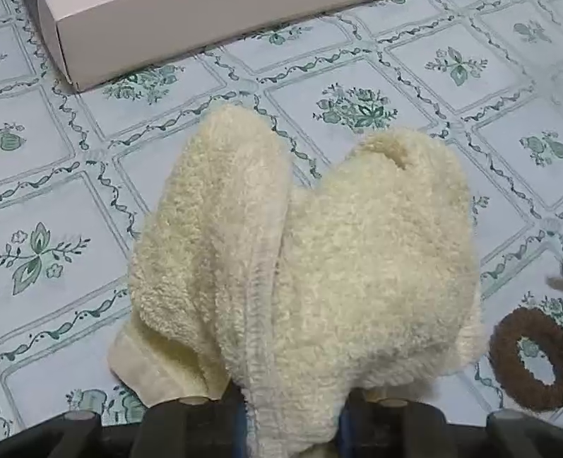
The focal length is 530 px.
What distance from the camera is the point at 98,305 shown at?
0.758ft

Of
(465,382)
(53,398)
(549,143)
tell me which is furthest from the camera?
(549,143)

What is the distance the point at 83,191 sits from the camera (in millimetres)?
265

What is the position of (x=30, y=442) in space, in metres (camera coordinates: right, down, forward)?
(-0.045, 0.037, 0.080)

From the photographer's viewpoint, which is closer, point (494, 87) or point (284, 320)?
point (284, 320)

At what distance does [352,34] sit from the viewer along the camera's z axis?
35.4 centimetres

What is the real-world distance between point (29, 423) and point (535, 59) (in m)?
0.41

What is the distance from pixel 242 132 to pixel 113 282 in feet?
0.46

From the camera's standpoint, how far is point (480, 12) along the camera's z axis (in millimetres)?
390

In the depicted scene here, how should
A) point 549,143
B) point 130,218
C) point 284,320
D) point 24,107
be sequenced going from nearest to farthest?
point 284,320, point 130,218, point 24,107, point 549,143

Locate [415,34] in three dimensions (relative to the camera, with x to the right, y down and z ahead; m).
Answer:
(0.098, -0.145, 0.365)

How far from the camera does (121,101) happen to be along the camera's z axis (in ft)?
0.99

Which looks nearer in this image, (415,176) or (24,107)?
(415,176)

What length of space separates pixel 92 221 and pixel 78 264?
25mm

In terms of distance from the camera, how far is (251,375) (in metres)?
0.11

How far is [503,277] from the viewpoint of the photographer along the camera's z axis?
0.26 metres

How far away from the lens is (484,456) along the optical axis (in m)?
0.09

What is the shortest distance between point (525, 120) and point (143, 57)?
0.836ft

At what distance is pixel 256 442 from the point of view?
10.9 centimetres

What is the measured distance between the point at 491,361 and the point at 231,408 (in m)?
0.17

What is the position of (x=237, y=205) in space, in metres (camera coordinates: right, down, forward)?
(-0.010, -0.005, 0.117)

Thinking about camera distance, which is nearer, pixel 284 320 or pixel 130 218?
pixel 284 320

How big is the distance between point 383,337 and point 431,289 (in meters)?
0.02
